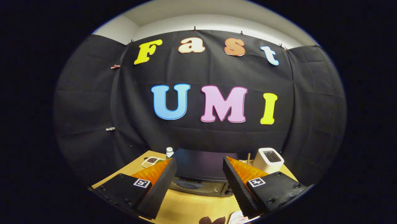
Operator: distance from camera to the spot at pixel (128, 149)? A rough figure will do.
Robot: 919 mm
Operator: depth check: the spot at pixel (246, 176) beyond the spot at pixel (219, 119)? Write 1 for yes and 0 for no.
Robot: 0
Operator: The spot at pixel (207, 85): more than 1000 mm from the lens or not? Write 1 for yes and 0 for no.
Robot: 0
